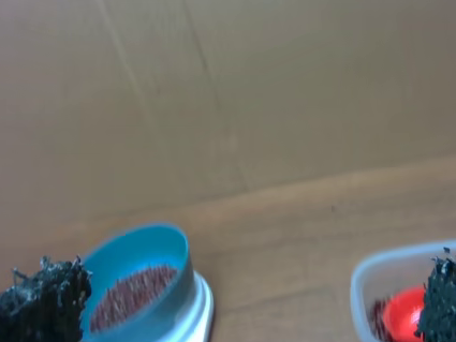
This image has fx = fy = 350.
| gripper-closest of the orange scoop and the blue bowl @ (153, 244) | the orange scoop |
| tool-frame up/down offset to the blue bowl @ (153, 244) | down by 249 mm |
